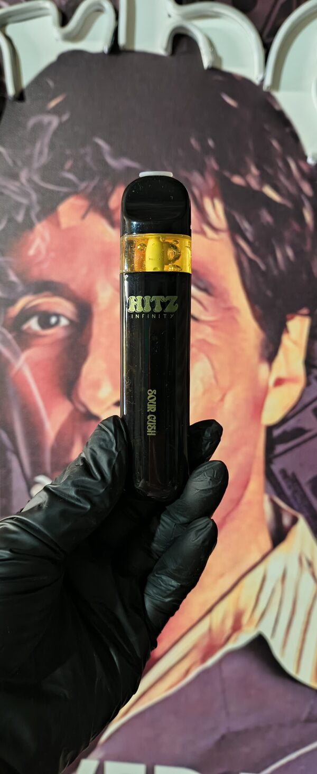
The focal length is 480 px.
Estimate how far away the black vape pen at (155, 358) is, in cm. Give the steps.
Edge pixels: (155, 174), (155, 499)
True size parallel to the image plane ≈ 10.8 cm
Size in pixels = 499 - 174 = 325 px
Distance = focal length × true size / size in pixels = 480 × 10.8 / 325 = 16.0 cm
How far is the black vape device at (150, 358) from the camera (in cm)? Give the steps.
Edge pixels: (156, 174), (154, 499)
True size parallel to the image plane ≈ 10.8 cm
Size in pixels = √((156 - 154)² + (499 - 174)²) = 325 px
Distance = focal length × true size / size in pixels = 480 × 10.8 / 325 = 16.0 cm
